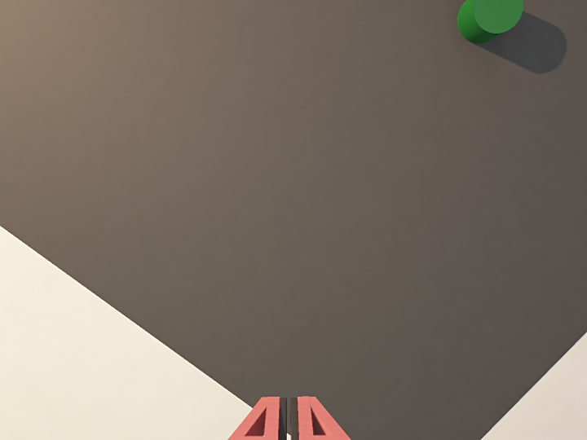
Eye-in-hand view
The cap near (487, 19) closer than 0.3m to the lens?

yes

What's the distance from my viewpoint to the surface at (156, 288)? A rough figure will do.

roughly 0.22m

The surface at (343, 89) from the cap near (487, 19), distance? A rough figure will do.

roughly 0.07m

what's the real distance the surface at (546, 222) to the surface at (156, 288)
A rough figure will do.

roughly 0.22m

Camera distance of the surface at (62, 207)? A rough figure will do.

roughly 0.21m

